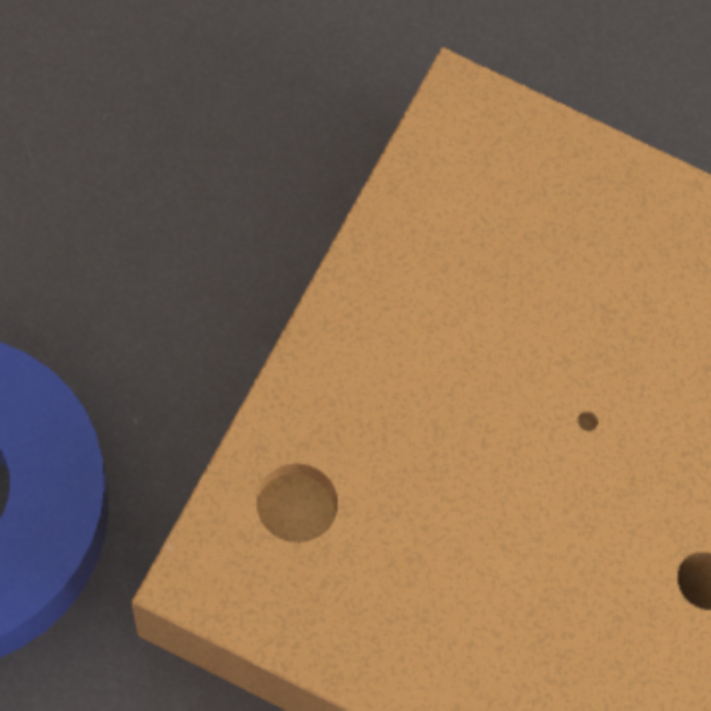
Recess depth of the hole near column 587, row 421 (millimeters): 4
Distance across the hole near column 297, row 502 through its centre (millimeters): 17
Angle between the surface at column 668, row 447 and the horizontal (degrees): 0
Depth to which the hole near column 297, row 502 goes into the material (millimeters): 7
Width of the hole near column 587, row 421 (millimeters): 5
